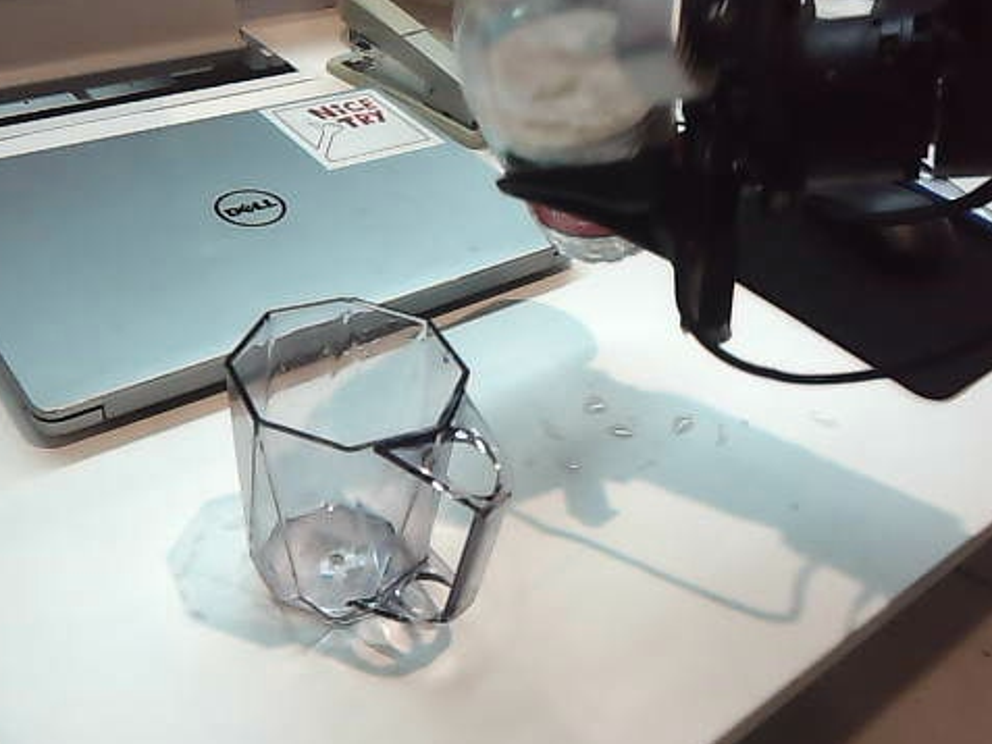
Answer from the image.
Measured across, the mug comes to 0.088 m.
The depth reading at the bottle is 0.311 m.
